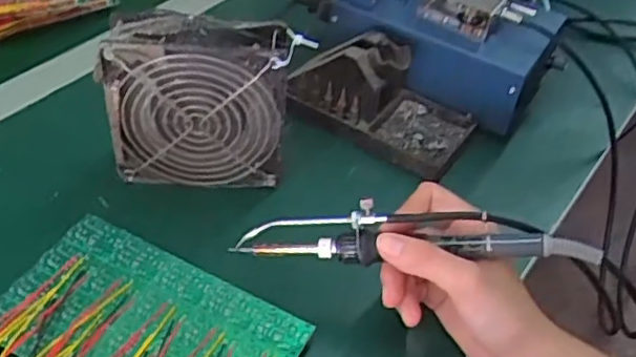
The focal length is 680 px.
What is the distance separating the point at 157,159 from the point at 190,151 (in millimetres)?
25

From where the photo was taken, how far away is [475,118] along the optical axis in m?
0.569

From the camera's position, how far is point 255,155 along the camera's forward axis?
49.7 centimetres

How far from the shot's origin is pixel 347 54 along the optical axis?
53.3cm

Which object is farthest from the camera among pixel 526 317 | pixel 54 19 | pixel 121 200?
pixel 54 19

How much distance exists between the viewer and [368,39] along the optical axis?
552 millimetres

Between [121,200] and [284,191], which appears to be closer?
[121,200]

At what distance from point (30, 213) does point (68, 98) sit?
11.7 centimetres

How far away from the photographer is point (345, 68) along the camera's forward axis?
0.535 meters

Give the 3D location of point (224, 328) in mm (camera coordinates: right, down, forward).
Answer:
(-57, 90, 409)

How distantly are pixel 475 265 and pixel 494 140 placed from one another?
224 mm

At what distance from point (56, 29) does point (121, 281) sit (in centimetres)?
33.7

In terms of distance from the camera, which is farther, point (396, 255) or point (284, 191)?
point (284, 191)

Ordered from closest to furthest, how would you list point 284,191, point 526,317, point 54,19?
point 526,317 < point 284,191 < point 54,19

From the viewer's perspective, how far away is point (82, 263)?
433 mm

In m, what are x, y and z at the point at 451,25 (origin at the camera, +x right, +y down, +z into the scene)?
(0.114, -0.130, 0.580)

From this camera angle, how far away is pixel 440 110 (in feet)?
1.903

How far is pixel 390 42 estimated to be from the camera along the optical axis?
1.780 ft

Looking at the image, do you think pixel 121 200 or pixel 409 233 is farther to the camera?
pixel 121 200

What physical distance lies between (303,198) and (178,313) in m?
0.178

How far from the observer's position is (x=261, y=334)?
410 millimetres

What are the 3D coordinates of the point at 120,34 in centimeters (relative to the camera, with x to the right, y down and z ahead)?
(-12.8, -9.3, 44.0)

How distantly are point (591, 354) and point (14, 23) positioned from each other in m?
0.554
